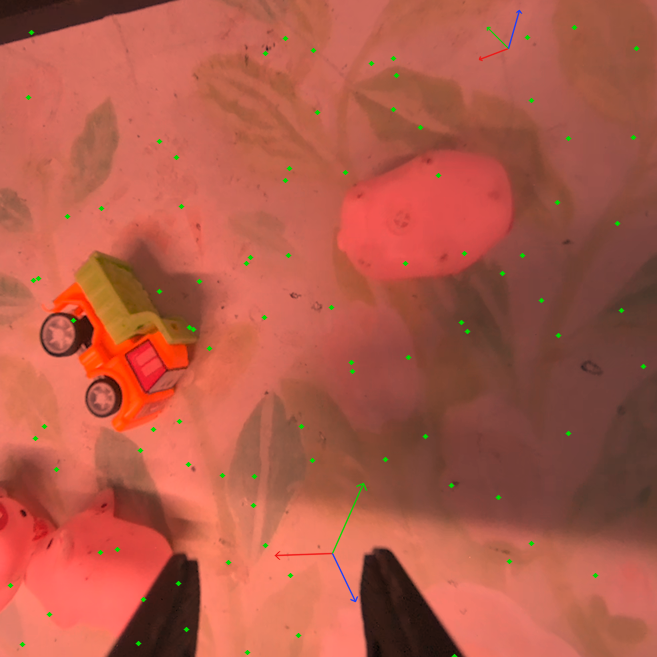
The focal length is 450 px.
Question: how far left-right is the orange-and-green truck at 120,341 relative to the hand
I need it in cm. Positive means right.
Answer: -4.6

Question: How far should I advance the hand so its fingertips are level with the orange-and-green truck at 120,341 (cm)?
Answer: 5.7

